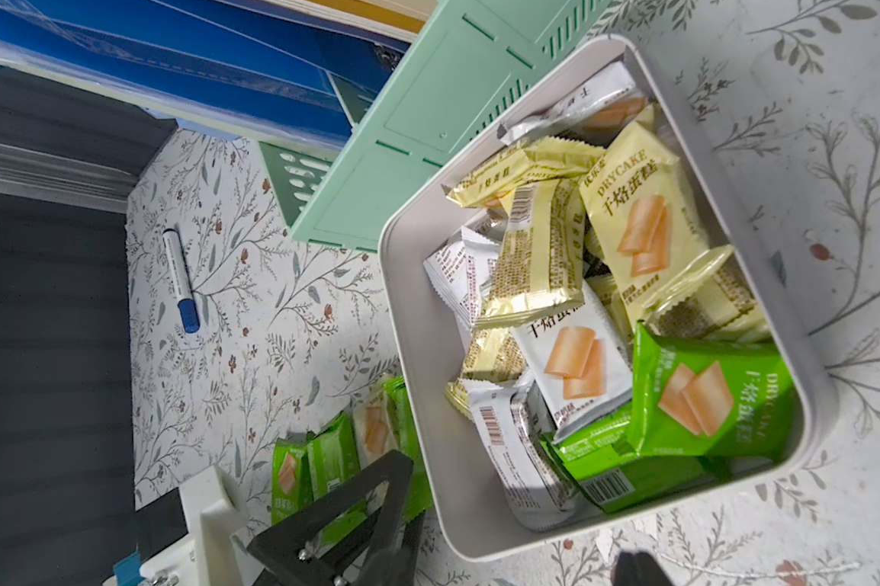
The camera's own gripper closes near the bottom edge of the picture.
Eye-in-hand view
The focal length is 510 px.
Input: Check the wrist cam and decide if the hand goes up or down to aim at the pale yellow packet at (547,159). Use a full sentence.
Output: For the fingers to point right at the pale yellow packet at (547,159), the wrist-cam view says move up.
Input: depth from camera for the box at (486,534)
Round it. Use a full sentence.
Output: In this image, the depth of the box at (486,534) is roughly 27 centimetres.
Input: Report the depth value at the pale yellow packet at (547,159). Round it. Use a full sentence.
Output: The estimated depth of the pale yellow packet at (547,159) from the camera is 24 centimetres.
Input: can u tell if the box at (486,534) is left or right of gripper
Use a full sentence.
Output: To line up with the box at (486,534), the gripper must shift left.
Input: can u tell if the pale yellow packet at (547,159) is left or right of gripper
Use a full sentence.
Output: From the hand's current position, the pale yellow packet at (547,159) is to the right.
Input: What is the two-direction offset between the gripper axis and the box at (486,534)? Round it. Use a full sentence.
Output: In the gripper frame, pointing the fingers straight at the box at (486,534) calls for a shift of 2 centimetres left and 14 centimetres down.
